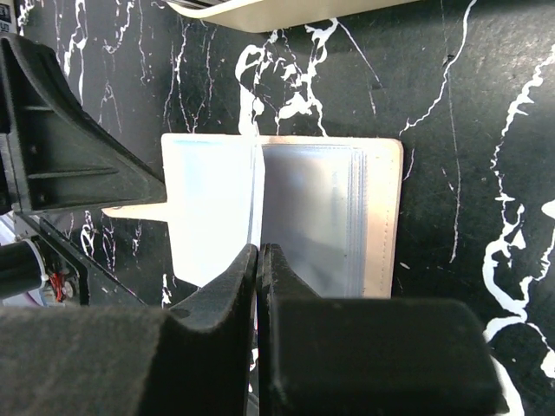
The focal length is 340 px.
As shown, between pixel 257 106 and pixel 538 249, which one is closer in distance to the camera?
pixel 538 249

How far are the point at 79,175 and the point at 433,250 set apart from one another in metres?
0.20

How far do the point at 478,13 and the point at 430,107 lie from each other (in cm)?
3.3

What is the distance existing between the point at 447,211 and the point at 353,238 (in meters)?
0.04

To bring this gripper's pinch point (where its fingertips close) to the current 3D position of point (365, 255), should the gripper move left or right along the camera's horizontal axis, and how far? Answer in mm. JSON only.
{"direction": "right", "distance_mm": 48}

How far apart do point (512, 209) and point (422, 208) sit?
31 millimetres

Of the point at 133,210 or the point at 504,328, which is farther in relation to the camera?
the point at 133,210

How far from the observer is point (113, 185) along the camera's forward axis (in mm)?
216

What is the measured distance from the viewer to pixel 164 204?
0.783 feet

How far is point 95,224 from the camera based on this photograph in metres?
0.33

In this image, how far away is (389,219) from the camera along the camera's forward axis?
0.479ft

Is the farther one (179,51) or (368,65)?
(179,51)

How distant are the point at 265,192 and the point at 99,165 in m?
0.11

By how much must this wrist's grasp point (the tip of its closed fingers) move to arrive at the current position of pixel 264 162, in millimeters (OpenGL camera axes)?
(1, 42, -27)

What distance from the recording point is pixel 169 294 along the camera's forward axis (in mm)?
271

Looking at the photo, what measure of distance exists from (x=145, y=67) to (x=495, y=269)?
23.6cm

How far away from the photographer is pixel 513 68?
112 mm

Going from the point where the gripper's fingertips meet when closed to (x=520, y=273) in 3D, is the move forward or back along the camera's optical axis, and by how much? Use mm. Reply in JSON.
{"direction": "back", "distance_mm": 27}

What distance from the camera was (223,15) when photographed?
0.13 m

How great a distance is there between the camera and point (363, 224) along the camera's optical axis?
0.15 m

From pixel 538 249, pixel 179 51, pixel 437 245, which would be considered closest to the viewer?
pixel 538 249

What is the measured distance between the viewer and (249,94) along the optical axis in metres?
0.18

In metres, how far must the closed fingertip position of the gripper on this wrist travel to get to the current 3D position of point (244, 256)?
0.03

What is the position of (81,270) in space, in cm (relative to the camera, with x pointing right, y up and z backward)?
(-21.6, -6.5, -37.0)

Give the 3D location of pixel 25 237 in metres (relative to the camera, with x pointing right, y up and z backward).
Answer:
(-0.340, -0.035, -0.454)

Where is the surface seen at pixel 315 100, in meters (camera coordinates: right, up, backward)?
(0.017, 0.052, -0.159)

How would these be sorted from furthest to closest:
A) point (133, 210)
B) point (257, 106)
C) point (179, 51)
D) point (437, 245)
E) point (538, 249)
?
point (133, 210) → point (179, 51) → point (257, 106) → point (437, 245) → point (538, 249)
